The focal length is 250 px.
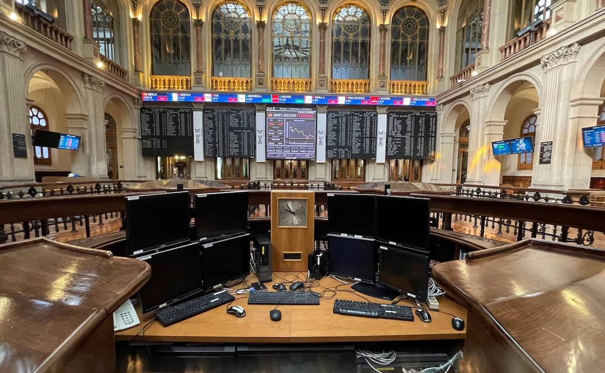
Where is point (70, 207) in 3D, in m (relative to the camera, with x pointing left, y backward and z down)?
(2.35, -2.49, 0.21)

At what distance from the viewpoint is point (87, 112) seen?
7.66m

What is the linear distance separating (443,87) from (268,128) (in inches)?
296

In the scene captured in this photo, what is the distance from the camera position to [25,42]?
227 inches

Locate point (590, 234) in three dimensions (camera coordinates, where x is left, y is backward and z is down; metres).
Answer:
(-4.53, -3.87, 0.76)

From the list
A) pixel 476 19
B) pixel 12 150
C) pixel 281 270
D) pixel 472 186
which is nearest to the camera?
pixel 281 270

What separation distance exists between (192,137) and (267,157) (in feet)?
10.4

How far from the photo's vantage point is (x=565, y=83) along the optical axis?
5824mm

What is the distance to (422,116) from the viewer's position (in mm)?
10320

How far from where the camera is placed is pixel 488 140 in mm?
8195

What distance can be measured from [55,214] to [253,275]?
2.05 metres

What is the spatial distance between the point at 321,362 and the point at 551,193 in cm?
643

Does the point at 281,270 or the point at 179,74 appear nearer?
the point at 281,270

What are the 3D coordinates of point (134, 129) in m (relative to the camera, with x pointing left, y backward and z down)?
(6.73, -9.84, -2.28)

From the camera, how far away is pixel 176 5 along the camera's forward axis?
10.1m

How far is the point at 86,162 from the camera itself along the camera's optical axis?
771 cm

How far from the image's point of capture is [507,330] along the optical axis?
66cm

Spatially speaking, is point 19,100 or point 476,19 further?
point 476,19

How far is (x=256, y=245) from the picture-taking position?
2266 millimetres

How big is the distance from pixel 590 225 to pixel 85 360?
348 centimetres

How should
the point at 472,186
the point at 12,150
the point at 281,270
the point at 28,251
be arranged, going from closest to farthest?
the point at 28,251, the point at 281,270, the point at 12,150, the point at 472,186

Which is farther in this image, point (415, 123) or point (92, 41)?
point (415, 123)

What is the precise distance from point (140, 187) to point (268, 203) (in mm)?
2600
